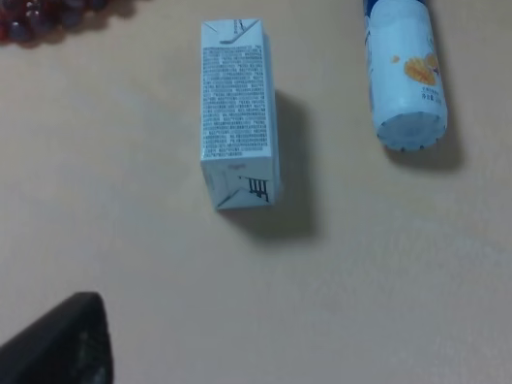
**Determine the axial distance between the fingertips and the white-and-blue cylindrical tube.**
For the fingertips to be even with the white-and-blue cylindrical tube, the arm must advance 0.305 m.

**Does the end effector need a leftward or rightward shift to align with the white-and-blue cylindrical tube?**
With the gripper as reference, the white-and-blue cylindrical tube sits to the right.

